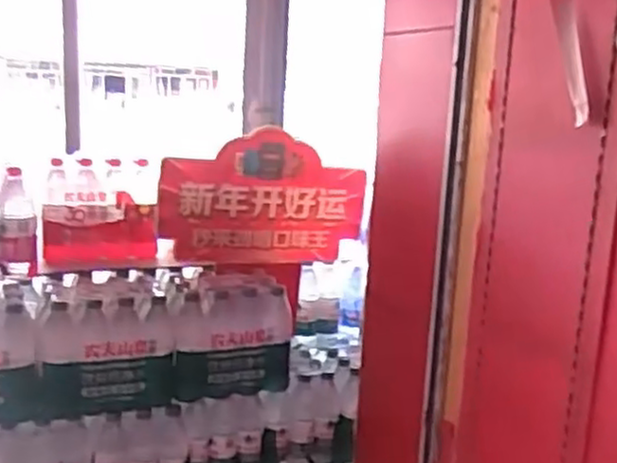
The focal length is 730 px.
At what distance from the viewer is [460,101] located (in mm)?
1246

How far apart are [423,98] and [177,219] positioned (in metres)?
0.537

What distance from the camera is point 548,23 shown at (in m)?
1.064

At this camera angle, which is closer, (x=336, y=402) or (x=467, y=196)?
(x=467, y=196)

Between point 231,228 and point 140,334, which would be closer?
point 140,334

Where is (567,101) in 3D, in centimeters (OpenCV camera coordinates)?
(35.9, -18.1, 101.9)

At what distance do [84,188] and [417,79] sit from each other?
2.256 ft

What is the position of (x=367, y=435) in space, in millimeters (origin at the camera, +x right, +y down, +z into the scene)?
(136, 474, 1697)

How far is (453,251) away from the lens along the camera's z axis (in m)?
1.227

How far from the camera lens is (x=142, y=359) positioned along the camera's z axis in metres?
1.329

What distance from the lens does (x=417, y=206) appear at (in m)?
1.529

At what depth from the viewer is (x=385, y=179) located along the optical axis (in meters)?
1.567

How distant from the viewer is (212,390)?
1413 millimetres

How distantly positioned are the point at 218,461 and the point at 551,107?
0.947 m

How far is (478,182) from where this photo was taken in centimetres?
120.1

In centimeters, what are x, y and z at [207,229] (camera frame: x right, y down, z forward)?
(-20.6, -0.5, 148.0)

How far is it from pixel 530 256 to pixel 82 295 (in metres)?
0.782

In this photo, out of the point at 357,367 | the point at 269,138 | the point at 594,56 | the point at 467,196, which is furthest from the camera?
the point at 357,367

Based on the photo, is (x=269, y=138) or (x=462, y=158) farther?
(x=269, y=138)

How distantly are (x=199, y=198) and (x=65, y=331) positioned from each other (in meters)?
0.364

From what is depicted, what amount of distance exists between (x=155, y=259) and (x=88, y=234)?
0.476 feet

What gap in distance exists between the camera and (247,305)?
55.31 inches

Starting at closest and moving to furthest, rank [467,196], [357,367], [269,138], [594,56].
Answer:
1. [594,56]
2. [467,196]
3. [269,138]
4. [357,367]
